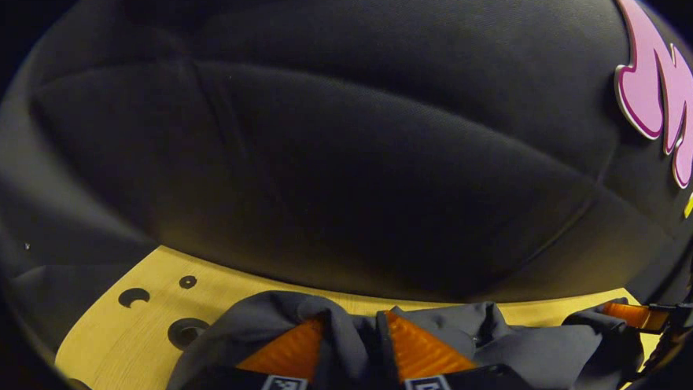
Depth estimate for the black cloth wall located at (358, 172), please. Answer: 0.153 meters.
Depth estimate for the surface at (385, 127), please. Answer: 0.131 meters.
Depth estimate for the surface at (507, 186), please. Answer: 0.144 meters.
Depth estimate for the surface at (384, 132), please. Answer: 0.133 meters.
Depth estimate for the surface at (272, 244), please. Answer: 0.218 meters.
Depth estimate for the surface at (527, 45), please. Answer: 0.085 meters.
